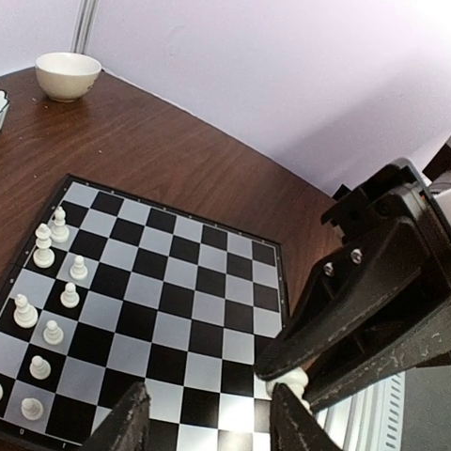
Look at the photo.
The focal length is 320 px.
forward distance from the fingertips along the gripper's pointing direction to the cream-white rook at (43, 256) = 15.7 centimetres.
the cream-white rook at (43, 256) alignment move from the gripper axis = 14.6 centimetres left, 3.5 centimetres down.
